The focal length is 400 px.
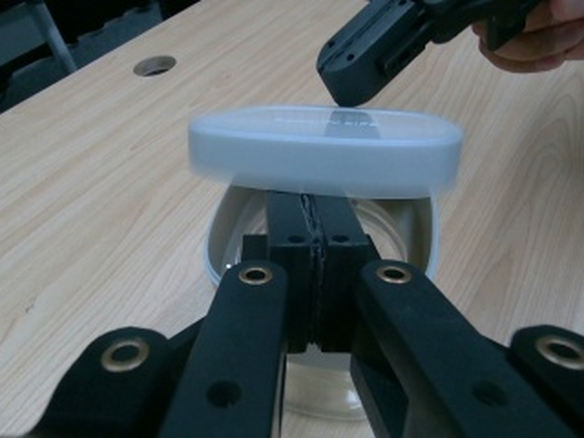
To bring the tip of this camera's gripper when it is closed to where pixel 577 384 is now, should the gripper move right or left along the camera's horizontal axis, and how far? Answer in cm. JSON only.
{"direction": "right", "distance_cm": 3.4}

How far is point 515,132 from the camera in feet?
1.061

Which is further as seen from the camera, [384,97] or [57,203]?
[384,97]

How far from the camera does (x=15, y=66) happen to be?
73.41 inches

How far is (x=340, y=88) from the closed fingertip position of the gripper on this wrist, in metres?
0.073

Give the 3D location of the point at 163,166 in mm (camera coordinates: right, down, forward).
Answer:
(-107, -43, 325)

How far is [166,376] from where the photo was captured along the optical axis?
0.194 feet

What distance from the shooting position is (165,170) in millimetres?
322

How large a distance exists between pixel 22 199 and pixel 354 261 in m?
0.324

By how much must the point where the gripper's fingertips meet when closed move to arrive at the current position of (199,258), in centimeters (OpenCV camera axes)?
(-6.5, 2.4, 14.6)

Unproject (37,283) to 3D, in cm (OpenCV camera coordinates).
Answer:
(-16.8, 4.3, 25.3)

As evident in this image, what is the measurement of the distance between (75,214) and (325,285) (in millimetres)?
271

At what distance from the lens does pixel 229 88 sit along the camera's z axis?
1.317 feet

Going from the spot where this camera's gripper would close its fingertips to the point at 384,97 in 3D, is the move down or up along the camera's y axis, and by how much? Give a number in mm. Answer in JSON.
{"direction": "up", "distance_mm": 114}

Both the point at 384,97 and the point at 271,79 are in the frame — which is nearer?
the point at 384,97

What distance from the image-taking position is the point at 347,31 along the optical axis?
0.165 metres

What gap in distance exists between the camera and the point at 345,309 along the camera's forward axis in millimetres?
88

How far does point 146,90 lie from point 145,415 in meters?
0.419

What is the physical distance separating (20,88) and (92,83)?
1.842 meters

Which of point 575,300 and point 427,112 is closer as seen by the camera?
point 575,300

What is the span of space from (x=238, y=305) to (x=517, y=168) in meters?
0.289

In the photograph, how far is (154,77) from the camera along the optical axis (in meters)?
0.430

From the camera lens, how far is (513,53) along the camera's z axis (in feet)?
0.722

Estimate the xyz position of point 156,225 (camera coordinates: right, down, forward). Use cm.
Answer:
(-9.8, 0.5, 28.1)

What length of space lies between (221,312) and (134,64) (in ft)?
1.534

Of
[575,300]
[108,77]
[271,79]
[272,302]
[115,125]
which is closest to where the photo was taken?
[272,302]

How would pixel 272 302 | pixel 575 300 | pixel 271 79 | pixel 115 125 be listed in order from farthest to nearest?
1. pixel 271 79
2. pixel 115 125
3. pixel 575 300
4. pixel 272 302
